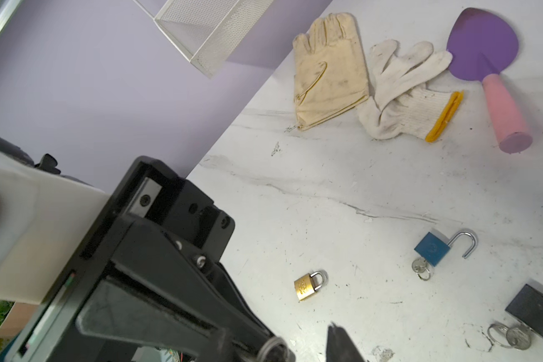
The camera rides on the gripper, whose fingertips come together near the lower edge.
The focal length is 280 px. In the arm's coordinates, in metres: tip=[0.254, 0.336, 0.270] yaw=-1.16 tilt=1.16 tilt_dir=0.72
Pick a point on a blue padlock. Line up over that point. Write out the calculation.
Blue padlock: at (434, 249)
Where the gripper would land: (289, 345)
Error right in the picture ≈ 0.040 m
Error up in the picture ≈ 0.097 m
Picture right, in the arm's axes = (cos(yaw), sin(yaw)) = (cos(-1.16), sin(-1.16)) = (0.399, -0.917)
Picture up, in the arm's axes = (-sin(yaw), cos(yaw)) = (0.917, 0.399)
Move = error right · picture right + error up · picture up = 0.040 · (0.399, -0.917) + 0.097 · (0.917, 0.399) = (0.105, 0.002) m
New position = tip + move = (0.254, 0.336) + (0.105, 0.002) = (0.359, 0.338) m
Length of the move = √(0.105² + 0.002²) = 0.105 m
Lined up already (within 0.02 m)? 0.105 ≥ 0.02, so no
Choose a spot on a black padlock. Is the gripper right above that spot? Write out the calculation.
Black padlock: at (539, 316)
Where the gripper would land: (289, 345)
Error right in the picture ≈ 0.098 m
Error up in the picture ≈ 0.029 m
Picture right, in the arm's axes = (cos(yaw), sin(yaw)) = (cos(-1.16), sin(-1.16)) = (0.399, -0.917)
Picture up, in the arm's axes = (-sin(yaw), cos(yaw)) = (0.917, 0.399)
Move = error right · picture right + error up · picture up = 0.098 · (0.399, -0.917) + 0.029 · (0.917, 0.399) = (0.066, -0.078) m
New position = tip + move = (0.254, 0.336) + (0.066, -0.078) = (0.320, 0.258) m
Length of the move = √(0.066² + (-0.078)²) = 0.102 m
Lined up (within 0.02 m)? 0.102 ≥ 0.02, so no
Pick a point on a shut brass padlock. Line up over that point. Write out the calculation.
Shut brass padlock: at (308, 285)
Where the gripper would land: (289, 345)
Error right in the picture ≈ -0.112 m, ignoring height (the point only appears right of the landing spot because of the viewpoint)
Error up in the picture ≈ 0.088 m
Picture right, in the arm's axes = (cos(yaw), sin(yaw)) = (cos(-1.16), sin(-1.16)) = (0.399, -0.917)
Picture up, in the arm's axes = (-sin(yaw), cos(yaw)) = (0.917, 0.399)
Move = error right · picture right + error up · picture up = -0.112 · (0.399, -0.917) + 0.088 · (0.917, 0.399) = (0.036, 0.138) m
New position = tip + move = (0.254, 0.336) + (0.036, 0.138) = (0.290, 0.474) m
Length of the move = √(0.036² + 0.138²) = 0.143 m
Lined up already (within 0.02 m)? 0.143 ≥ 0.02, so no
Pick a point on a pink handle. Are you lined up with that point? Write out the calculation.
Pink handle: at (506, 114)
Where the gripper would land: (289, 345)
Error right in the picture ≈ 0.143 m
Error up in the picture ≈ 0.197 m
Picture right, in the arm's axes = (cos(yaw), sin(yaw)) = (cos(-1.16), sin(-1.16)) = (0.399, -0.917)
Picture up, in the arm's axes = (-sin(yaw), cos(yaw)) = (0.917, 0.399)
Move = error right · picture right + error up · picture up = 0.143 · (0.399, -0.917) + 0.197 · (0.917, 0.399) = (0.238, -0.053) m
New position = tip + move = (0.254, 0.336) + (0.238, -0.053) = (0.492, 0.283) m
Length of the move = √(0.238² + (-0.053)²) = 0.244 m
Lined up (within 0.02 m)? 0.244 ≥ 0.02, so no
